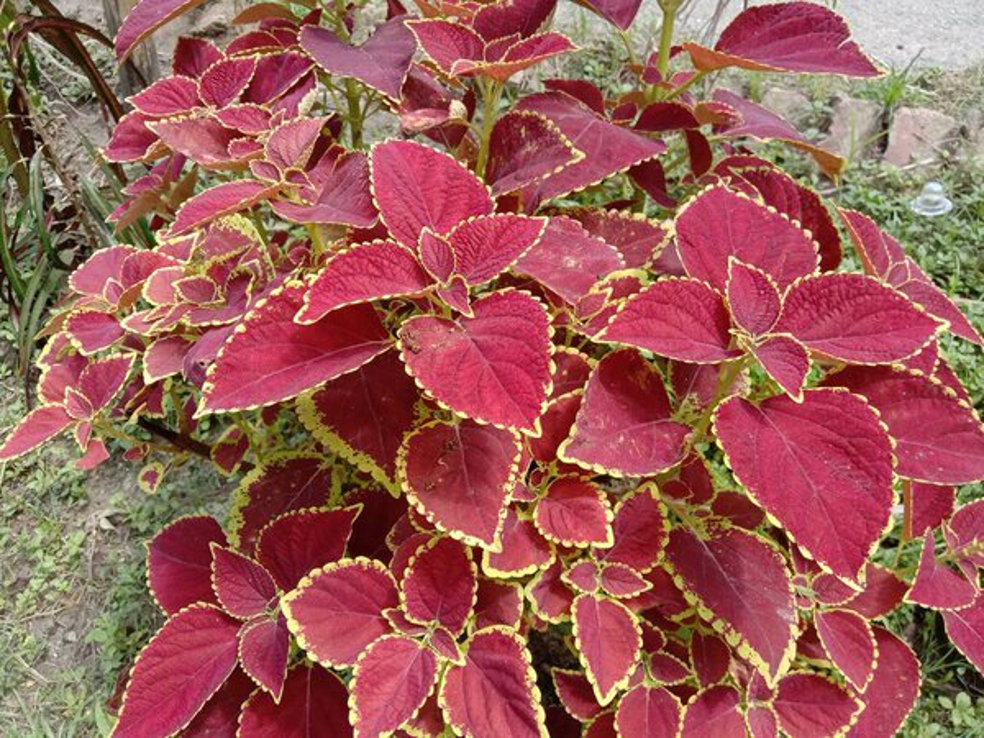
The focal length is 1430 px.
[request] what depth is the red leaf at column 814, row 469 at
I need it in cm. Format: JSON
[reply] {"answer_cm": 72.8}
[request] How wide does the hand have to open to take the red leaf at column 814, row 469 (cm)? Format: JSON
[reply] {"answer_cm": 7.3}
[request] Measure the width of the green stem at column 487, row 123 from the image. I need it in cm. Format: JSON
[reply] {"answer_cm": 0.7}
